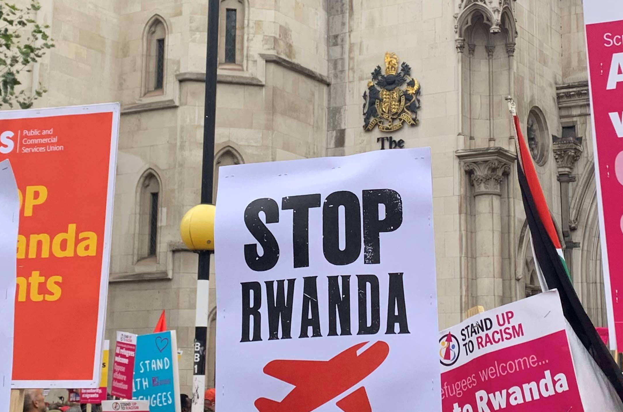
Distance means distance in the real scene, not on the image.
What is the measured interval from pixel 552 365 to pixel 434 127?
50.6ft

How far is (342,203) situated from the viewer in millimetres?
4439

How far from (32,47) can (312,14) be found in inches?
277

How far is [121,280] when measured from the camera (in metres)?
19.9

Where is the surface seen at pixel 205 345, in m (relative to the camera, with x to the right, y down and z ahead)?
(-1.09, 1.44, 11.45)

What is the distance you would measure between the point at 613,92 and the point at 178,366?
45.0ft

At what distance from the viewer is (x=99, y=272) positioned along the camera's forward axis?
5850 millimetres

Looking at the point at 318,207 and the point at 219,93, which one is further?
the point at 219,93

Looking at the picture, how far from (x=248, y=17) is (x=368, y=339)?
1665 centimetres

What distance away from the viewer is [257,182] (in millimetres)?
4597

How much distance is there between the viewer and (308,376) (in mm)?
4290

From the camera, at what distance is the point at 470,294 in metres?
19.4

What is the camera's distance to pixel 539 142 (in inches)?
838

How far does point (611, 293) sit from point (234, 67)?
16.7 metres

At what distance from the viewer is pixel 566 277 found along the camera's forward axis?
19.3 ft

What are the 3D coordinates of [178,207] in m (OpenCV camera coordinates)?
(-2.33, 0.02, 19.58)

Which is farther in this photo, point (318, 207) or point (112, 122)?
point (112, 122)

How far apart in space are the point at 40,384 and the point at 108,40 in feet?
53.3

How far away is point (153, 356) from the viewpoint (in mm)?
11812

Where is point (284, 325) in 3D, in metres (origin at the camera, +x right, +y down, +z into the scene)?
(-0.10, 0.47, 4.39)

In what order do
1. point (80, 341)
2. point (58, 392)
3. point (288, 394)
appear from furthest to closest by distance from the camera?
point (58, 392) > point (80, 341) > point (288, 394)

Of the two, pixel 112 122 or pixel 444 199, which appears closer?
pixel 112 122

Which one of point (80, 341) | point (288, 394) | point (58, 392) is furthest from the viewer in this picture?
point (58, 392)
